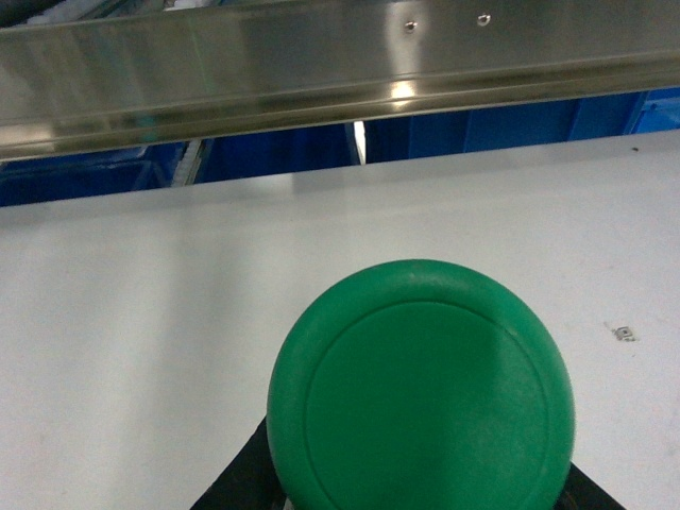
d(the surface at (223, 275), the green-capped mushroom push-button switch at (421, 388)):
34.5 centimetres
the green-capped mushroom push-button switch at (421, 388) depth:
6.3 centimetres
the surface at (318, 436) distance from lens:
6.2 centimetres
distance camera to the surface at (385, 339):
6.3 centimetres
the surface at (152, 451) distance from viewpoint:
29.1 centimetres
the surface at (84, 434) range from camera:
30.1 centimetres
